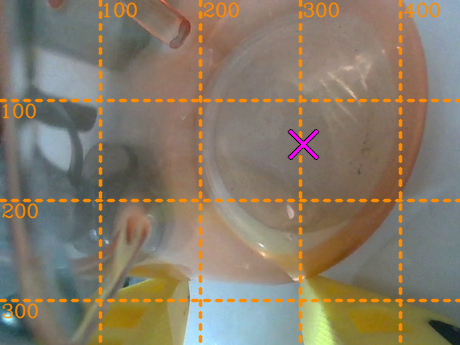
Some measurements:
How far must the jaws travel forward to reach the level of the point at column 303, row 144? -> 2.9 cm
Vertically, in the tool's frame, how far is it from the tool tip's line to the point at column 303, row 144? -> Up 3.7 cm
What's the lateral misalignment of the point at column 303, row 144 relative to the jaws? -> Right 2.0 cm
